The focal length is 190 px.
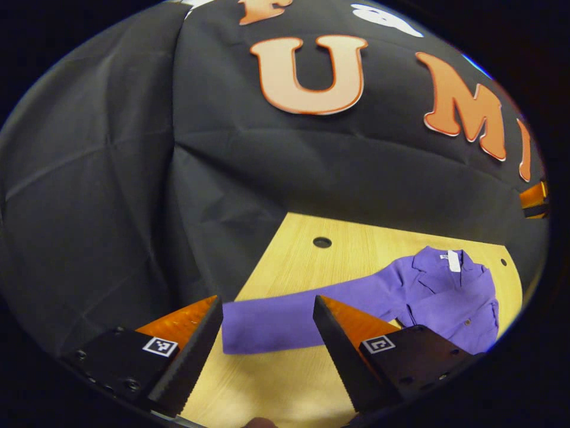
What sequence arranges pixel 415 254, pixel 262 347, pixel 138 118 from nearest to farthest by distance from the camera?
pixel 262 347, pixel 138 118, pixel 415 254

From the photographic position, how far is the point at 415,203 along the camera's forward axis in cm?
53.0

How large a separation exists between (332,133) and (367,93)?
0.18 m

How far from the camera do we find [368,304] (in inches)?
14.13

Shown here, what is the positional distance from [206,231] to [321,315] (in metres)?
0.73

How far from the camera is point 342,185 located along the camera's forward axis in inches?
22.95

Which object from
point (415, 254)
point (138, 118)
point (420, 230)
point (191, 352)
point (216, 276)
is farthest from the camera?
point (216, 276)

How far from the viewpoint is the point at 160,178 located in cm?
54.0

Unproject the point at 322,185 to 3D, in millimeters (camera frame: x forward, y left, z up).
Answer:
(608, -123, 105)

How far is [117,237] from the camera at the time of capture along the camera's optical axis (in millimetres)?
383

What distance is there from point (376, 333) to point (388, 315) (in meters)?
0.34

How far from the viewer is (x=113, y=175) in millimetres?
347

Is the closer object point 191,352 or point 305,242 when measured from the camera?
point 191,352

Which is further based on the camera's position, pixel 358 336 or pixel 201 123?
pixel 201 123

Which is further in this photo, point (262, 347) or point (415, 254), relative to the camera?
point (415, 254)

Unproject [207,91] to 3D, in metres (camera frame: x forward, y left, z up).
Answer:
(0.468, 0.240, 0.467)

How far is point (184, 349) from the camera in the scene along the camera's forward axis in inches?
2.37

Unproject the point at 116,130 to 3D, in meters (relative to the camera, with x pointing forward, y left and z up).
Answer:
(0.315, 0.451, 0.273)

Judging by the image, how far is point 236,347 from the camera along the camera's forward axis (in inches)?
10.06

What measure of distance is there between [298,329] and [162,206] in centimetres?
62.2

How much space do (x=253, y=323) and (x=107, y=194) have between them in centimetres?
51.7

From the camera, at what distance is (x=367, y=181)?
54.3cm

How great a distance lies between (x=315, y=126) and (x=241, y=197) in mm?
410
